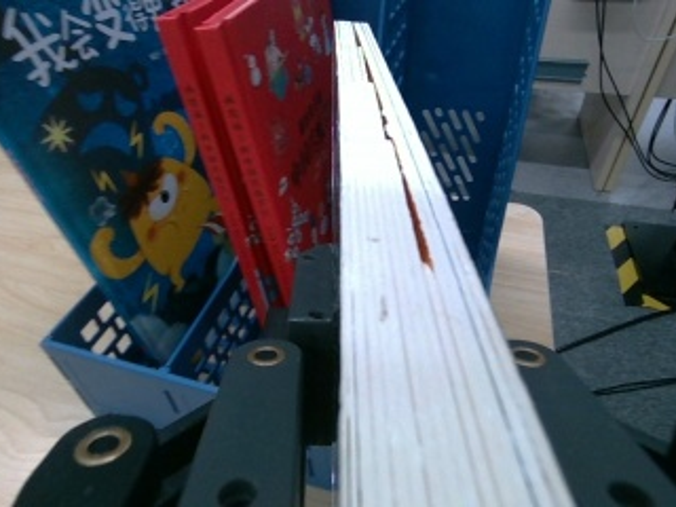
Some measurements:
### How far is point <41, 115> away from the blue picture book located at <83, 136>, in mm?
Approximately 25 mm

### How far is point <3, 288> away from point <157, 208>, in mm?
Approximately 245 mm

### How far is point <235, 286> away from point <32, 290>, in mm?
Approximately 244 mm

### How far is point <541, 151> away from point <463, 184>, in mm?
Approximately 1529 mm

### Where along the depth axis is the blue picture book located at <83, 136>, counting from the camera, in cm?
Approximately 24.7 cm

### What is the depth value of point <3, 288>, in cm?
Approximately 42.9 cm

